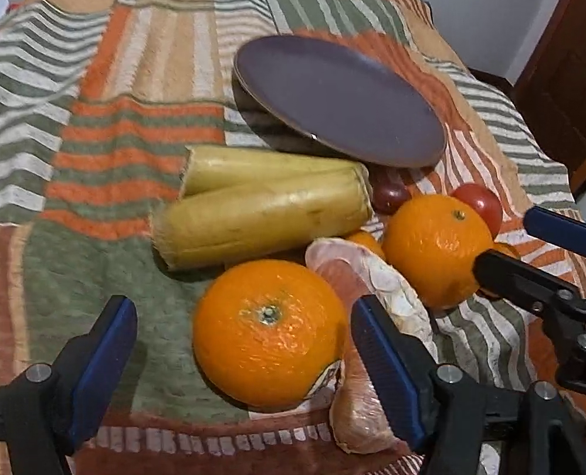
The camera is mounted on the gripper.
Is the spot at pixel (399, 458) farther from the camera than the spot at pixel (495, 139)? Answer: no
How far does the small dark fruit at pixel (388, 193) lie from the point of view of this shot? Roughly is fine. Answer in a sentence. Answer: The small dark fruit at pixel (388, 193) has a depth from the camera of 23 cm.
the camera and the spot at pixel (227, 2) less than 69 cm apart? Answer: yes
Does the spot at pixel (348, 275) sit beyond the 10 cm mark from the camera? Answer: yes
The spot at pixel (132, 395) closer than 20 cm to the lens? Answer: yes
